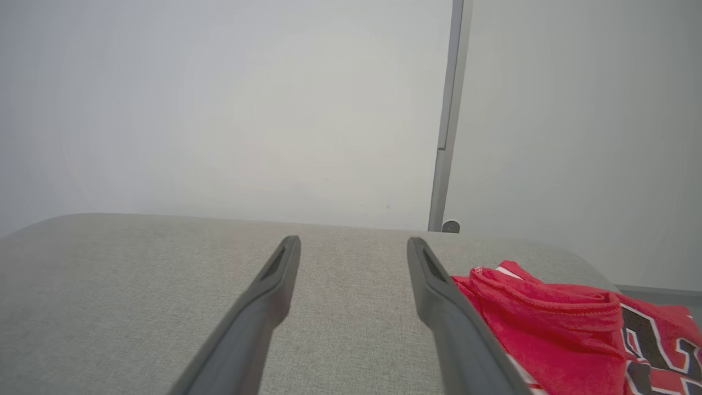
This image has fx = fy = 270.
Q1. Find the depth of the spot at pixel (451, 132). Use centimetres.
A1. Around 60.0 cm.

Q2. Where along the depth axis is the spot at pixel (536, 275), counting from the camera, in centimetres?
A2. I'd estimate 35.4 cm.

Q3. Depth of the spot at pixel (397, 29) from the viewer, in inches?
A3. The camera is 19.9 in from the spot at pixel (397, 29).

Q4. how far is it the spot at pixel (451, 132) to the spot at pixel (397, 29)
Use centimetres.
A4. Estimated: 24.0 cm.

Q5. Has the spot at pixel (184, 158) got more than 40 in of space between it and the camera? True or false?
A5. false

